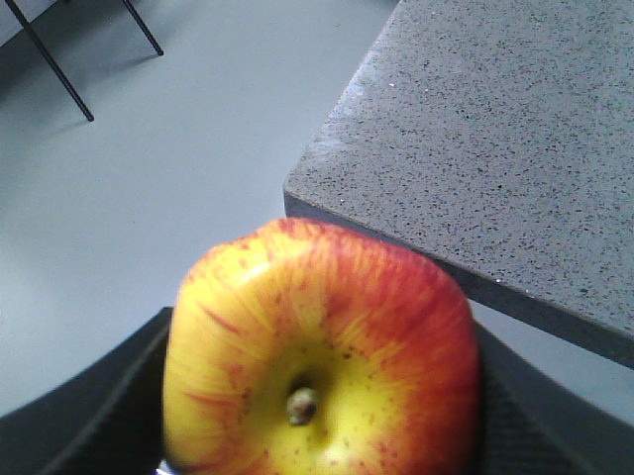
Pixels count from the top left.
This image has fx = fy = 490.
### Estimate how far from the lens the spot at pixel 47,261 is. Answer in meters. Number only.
1.28

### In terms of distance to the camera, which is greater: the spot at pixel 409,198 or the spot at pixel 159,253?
spot at pixel 159,253

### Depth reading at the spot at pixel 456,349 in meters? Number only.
0.09

